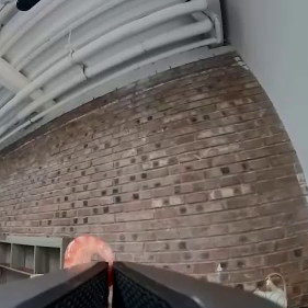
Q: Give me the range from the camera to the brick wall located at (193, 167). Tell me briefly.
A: Looks like 96.2 cm.
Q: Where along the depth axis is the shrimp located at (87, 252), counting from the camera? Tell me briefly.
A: It's about 10.0 cm away.
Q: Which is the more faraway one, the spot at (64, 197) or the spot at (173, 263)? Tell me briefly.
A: The spot at (64, 197) lies farther out.
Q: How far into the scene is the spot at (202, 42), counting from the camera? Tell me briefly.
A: 118.6 cm.
